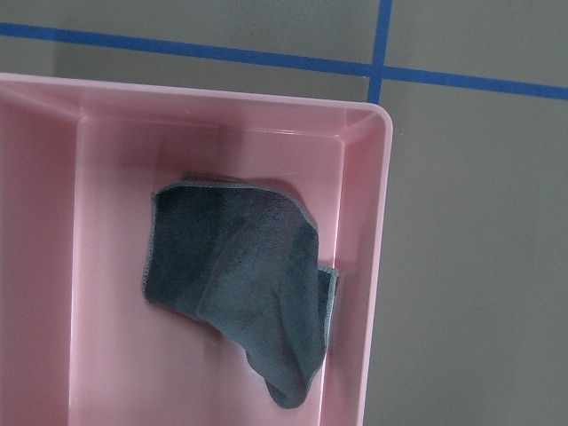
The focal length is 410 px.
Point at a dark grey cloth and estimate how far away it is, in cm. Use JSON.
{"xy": [239, 285], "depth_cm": 30.5}
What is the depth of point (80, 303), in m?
0.353
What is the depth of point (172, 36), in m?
0.337
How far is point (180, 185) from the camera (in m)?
0.341
